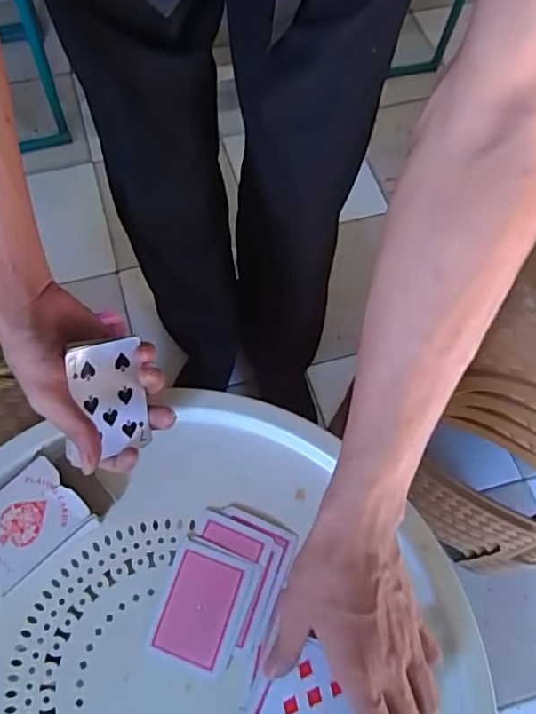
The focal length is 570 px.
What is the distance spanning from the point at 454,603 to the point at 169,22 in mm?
520

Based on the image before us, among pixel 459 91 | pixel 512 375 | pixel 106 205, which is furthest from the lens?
pixel 106 205

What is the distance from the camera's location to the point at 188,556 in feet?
1.464

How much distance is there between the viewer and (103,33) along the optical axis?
0.467 metres

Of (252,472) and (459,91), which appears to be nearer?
(459,91)

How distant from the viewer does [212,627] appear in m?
0.426

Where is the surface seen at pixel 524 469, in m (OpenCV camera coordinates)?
(0.441, 0.195, 1.024)

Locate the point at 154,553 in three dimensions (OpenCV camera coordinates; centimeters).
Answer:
(-9.2, 15.8, 44.7)

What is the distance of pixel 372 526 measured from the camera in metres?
0.359

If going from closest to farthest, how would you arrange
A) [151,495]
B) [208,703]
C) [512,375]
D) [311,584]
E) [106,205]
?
[311,584]
[208,703]
[151,495]
[512,375]
[106,205]

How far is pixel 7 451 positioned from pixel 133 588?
15.3 cm

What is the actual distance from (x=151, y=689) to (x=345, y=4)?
525mm

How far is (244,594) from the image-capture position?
43.6 centimetres

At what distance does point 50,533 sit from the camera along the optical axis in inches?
16.74

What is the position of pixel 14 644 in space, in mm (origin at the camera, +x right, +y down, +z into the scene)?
(-191, 217, 411)

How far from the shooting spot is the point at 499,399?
58.8 centimetres

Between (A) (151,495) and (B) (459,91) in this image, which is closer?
(B) (459,91)

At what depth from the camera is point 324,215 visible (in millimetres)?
584

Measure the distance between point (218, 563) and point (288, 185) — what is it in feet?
1.151

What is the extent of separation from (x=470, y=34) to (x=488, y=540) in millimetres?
684

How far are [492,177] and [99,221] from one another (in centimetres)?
105.0

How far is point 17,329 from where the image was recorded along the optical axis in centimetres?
37.2

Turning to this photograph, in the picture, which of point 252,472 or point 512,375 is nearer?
point 252,472
